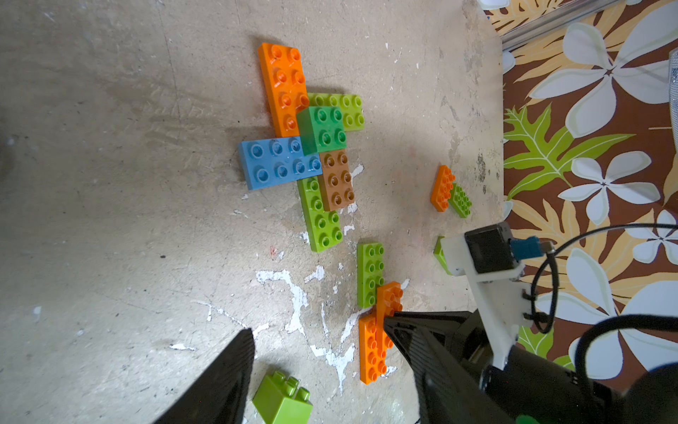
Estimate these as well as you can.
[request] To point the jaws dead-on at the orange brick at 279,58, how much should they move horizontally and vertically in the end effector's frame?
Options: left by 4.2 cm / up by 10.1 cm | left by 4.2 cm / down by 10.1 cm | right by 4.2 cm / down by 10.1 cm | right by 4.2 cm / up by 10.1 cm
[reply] left by 4.2 cm / up by 10.1 cm
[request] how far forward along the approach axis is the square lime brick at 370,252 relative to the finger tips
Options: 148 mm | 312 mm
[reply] 148 mm
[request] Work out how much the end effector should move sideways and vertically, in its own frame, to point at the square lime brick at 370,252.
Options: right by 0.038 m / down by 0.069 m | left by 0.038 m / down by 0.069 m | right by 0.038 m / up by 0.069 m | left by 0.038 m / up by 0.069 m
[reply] right by 0.038 m / down by 0.069 m
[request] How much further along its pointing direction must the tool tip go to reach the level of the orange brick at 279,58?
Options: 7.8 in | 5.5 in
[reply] 5.5 in
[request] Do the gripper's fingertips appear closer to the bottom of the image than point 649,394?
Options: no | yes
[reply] no
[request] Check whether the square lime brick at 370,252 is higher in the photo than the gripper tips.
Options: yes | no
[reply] yes
